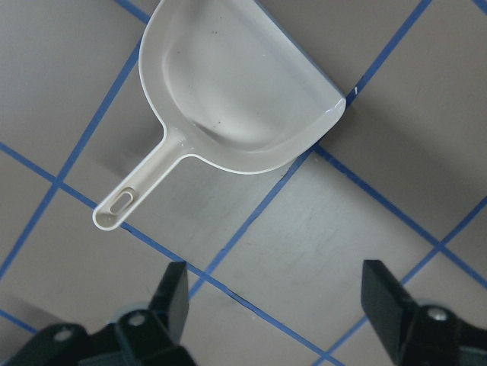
Work out how the tool tip must move in its own frame to touch the dustpan handle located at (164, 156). (Unit: m) Roughly is fine. Leave out the unit. Count left and up and forward as positive.
0.11, 0.02, 0.25

